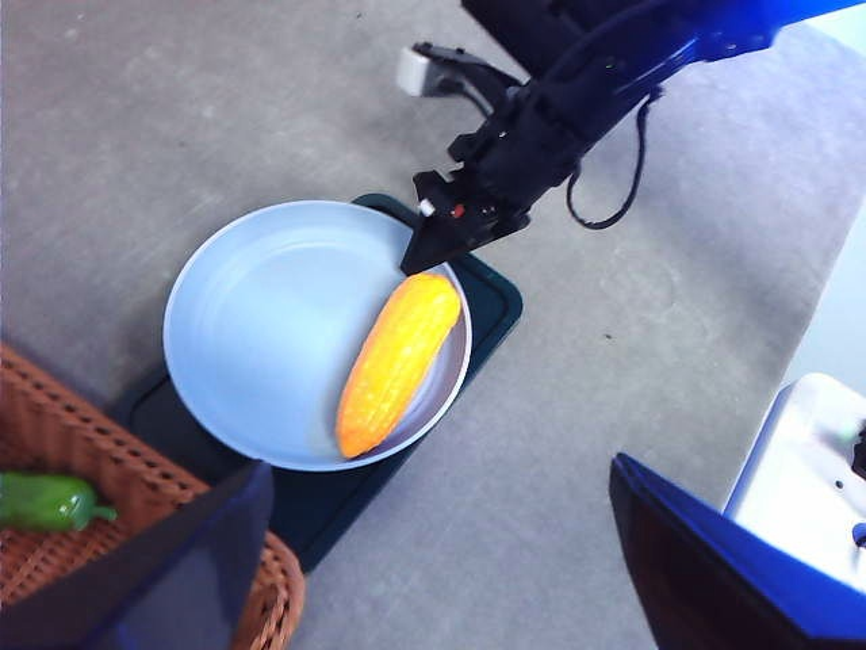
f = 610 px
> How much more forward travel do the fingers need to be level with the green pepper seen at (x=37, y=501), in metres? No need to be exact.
0.17
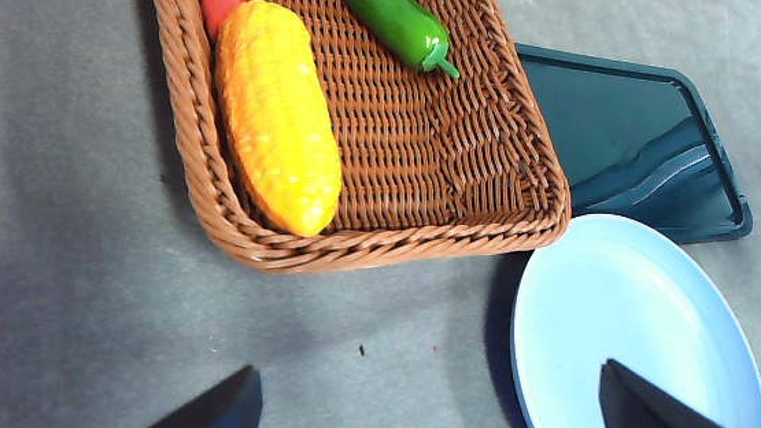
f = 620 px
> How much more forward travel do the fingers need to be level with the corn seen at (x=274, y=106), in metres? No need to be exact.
0.16
